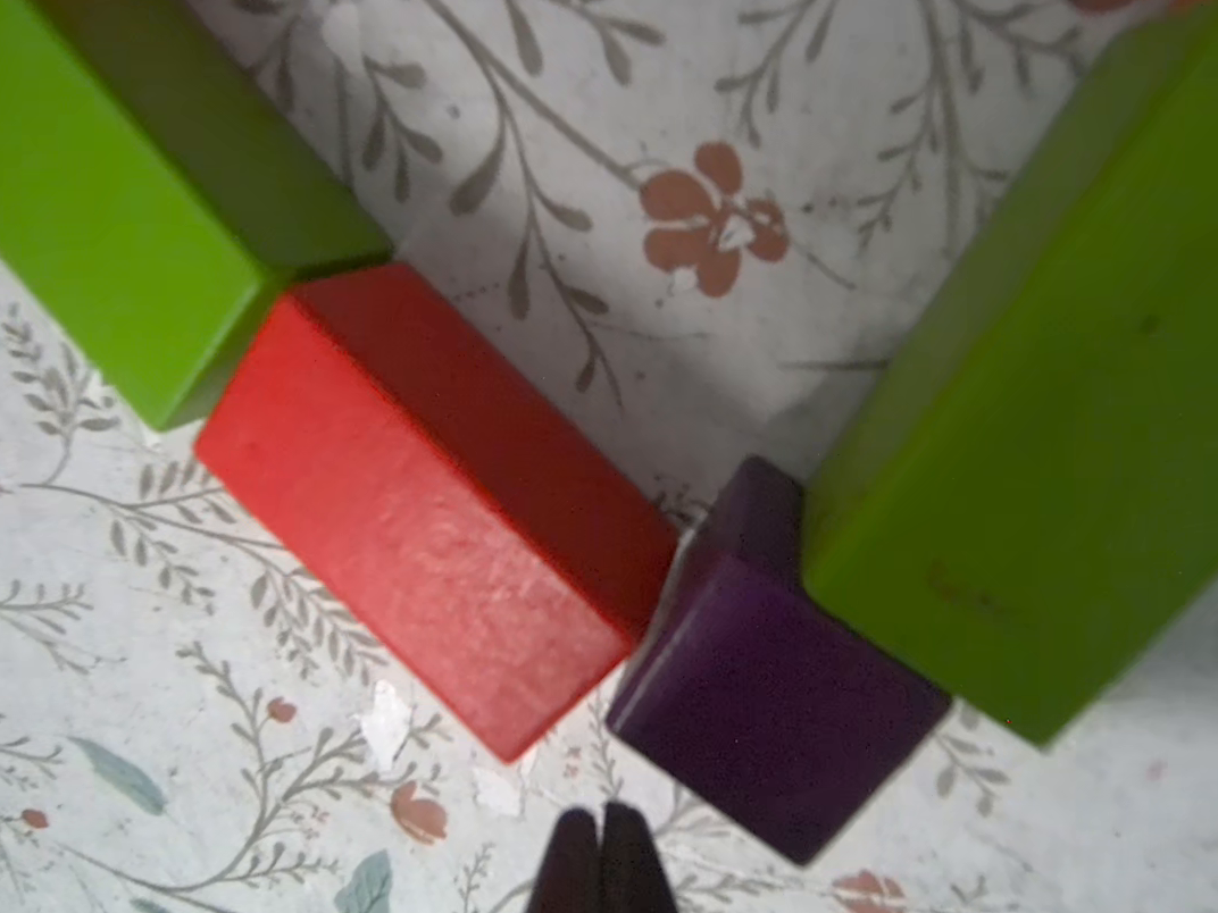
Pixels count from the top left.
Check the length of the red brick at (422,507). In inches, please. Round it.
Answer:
I'd guess 2 in.
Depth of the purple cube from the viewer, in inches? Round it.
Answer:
Approximately 3 in.
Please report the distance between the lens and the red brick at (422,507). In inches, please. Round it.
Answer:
It's about 4 in away.
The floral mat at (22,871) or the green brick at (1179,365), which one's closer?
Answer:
The green brick.
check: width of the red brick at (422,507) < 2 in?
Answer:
Yes.
